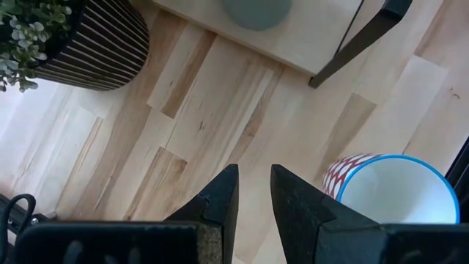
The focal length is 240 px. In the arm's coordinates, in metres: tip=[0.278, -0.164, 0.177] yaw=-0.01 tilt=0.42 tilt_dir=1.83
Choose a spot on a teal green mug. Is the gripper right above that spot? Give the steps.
Teal green mug: pixel (256, 11)
Spot straight below the gripper: (262, 157)
Error right in the image ~ -0.004 m
Error up in the image ~ 0.157 m
Image right, in the arm's axes = (cos(yaw), sin(yaw)) = (cos(-0.01), sin(-0.01)) = (1.000, -0.010)
Image up, in the arm's axes = (-sin(yaw), cos(yaw)) = (0.010, 1.000)
Move = error right * image right + error up * image up = -0.004 * (1.000, -0.010) + 0.157 * (0.010, 1.000) = (-0.002, 0.157) m
Goal = tip + move = (0.278, -0.164) + (-0.002, 0.157) = (0.276, -0.007) m
Distance to move = sqrt((-0.002)**2 + 0.157**2) = 0.157 m
Lined up (within 0.02 m)? 0.157 >= 0.02, so no
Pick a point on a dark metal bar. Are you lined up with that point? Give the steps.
Dark metal bar: pixel (359, 39)
Spot straight below the gripper: (262, 157)
Error right in the image ~ 0.060 m
Error up in the image ~ 0.076 m
Image right, in the arm's axes = (cos(yaw), sin(yaw)) = (cos(-0.01), sin(-0.01)) = (1.000, -0.010)
Image up, in the arm's axes = (-sin(yaw), cos(yaw)) = (0.010, 1.000)
Move = error right * image right + error up * image up = 0.060 * (1.000, -0.010) + 0.076 * (0.010, 1.000) = (0.061, 0.075) m
Goal = tip + move = (0.278, -0.164) + (0.061, 0.075) = (0.339, -0.089) m
Distance to move = sqrt(0.061**2 + 0.075**2) = 0.097 m
Lined up (within 0.02 m)? 0.097 >= 0.02, so no
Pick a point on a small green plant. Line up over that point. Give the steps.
Small green plant: pixel (35, 34)
Spot straight below the gripper: (262, 157)
Error right in the image ~ -0.158 m
Error up in the image ~ 0.093 m
Image right, in the arm's axes = (cos(yaw), sin(yaw)) = (cos(-0.01), sin(-0.01)) = (1.000, -0.010)
Image up, in the arm's axes = (-sin(yaw), cos(yaw)) = (0.010, 1.000)
Move = error right * image right + error up * image up = -0.158 * (1.000, -0.010) + 0.093 * (0.010, 1.000) = (-0.157, 0.095) m
Goal = tip + move = (0.278, -0.164) + (-0.157, 0.095) = (0.121, -0.069) m
Distance to move = sqrt((-0.157)**2 + 0.095**2) = 0.184 m
Already lined up (within 0.02 m)? 0.184 >= 0.02, so no
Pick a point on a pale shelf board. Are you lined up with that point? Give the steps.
Pale shelf board: pixel (315, 37)
Spot straight below the gripper: (262, 157)
Error right in the image ~ 0.056 m
Error up in the image ~ 0.126 m
Image right, in the arm's axes = (cos(yaw), sin(yaw)) = (cos(-0.01), sin(-0.01)) = (1.000, -0.010)
Image up, in the arm's axes = (-sin(yaw), cos(yaw)) = (0.010, 1.000)
Move = error right * image right + error up * image up = 0.056 * (1.000, -0.010) + 0.126 * (0.010, 1.000) = (0.057, 0.125) m
Goal = tip + move = (0.278, -0.164) + (0.057, 0.125) = (0.335, -0.039) m
Distance to move = sqrt(0.057**2 + 0.125**2) = 0.137 m
Lined up (within 0.02 m)? 0.137 >= 0.02, so no
